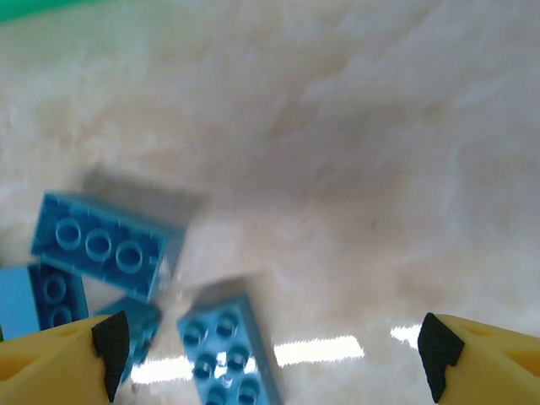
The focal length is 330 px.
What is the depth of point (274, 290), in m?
0.16
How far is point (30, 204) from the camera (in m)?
0.18
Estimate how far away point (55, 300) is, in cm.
16.0
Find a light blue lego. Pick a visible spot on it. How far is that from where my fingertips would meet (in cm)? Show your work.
Where the fingertips would meet: at (272, 331), depth ≈ 9.3 cm
Light blue lego: at (220, 337), depth ≈ 14.7 cm
Forward = object depth − fingertip depth = 14.7 − 9.3 = 5.4 cm
Right of the fingertips ≈ -2.3 cm
Down from the fingertips ≈ 2.3 cm
Total distance = √(forward² + right² + down²) = √(5.4² + (-2.3)² + 2.3²) = 6.3 cm
